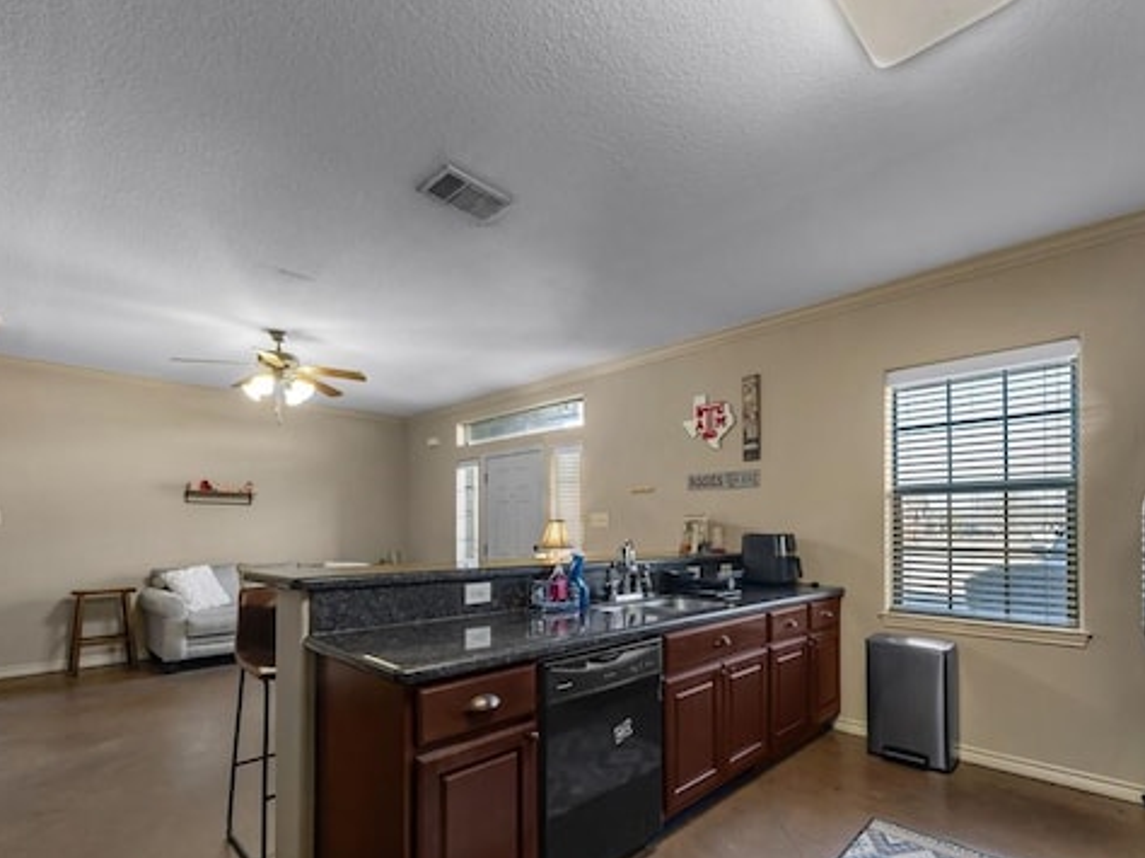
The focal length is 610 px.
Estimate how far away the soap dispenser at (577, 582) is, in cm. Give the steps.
Opposite edges: (573, 552), (584, 612)
True span ≈ 27.9 cm
Span in pixels = sqrt((584 - 573)^2 + (612 - 552)^2) = 61 px
Distance from the camera = focal length * true span / span in pixels = 610 * 27.9 / 61 = 279.0 cm
